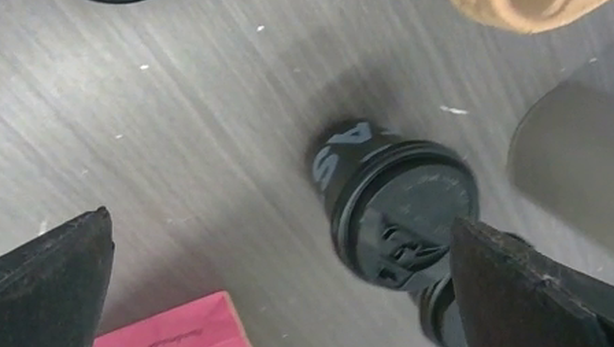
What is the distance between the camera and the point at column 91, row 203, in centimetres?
36.8 centimetres
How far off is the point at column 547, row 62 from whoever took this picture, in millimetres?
446 millimetres
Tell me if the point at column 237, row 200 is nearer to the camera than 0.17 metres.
No
